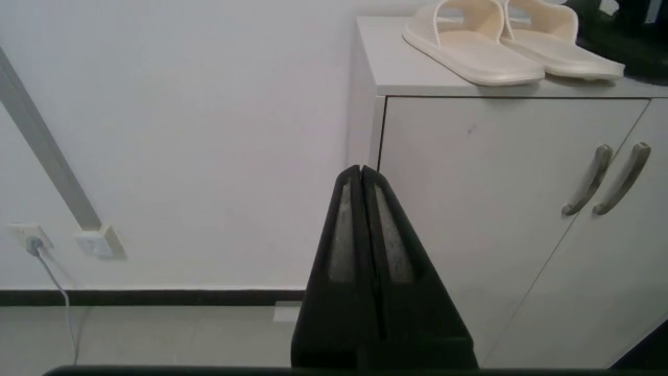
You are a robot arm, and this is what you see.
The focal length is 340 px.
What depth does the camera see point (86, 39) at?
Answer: about 42.6 cm
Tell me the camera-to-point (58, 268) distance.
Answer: about 68.3 cm
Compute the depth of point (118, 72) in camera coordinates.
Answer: about 45.2 cm
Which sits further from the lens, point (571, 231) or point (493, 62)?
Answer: point (571, 231)
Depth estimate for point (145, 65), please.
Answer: about 44.8 cm
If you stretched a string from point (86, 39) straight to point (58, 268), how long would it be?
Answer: about 49.7 cm
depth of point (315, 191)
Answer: about 57.7 cm
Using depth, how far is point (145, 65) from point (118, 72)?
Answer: about 4.0 cm
